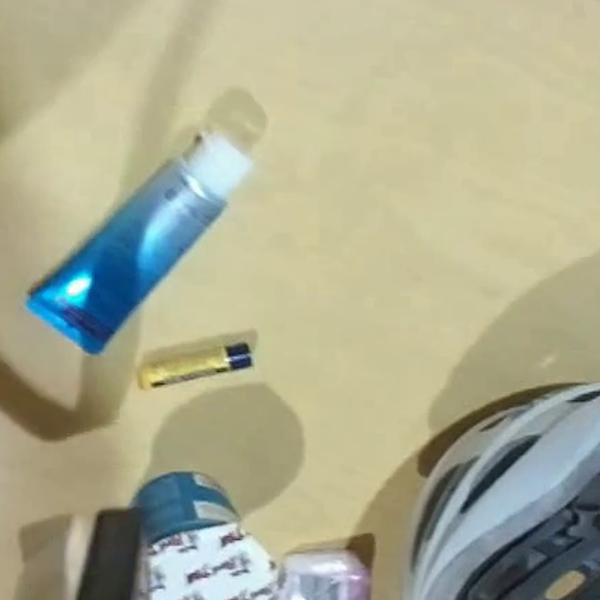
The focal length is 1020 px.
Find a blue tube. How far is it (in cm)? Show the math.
Location: (136, 246)
Endpoints: (59, 329), (224, 139)
Size in the image = √((224 − 59)² + (329 − 139)²) = 252 px
True size ≈ 14.2 cm
Depth = focal length × true size ÷ size in the image = 1020 × 14.2 ÷ 252 = 57.5 cm
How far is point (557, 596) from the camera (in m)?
0.67
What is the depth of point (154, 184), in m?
0.54
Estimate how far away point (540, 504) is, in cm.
56.8
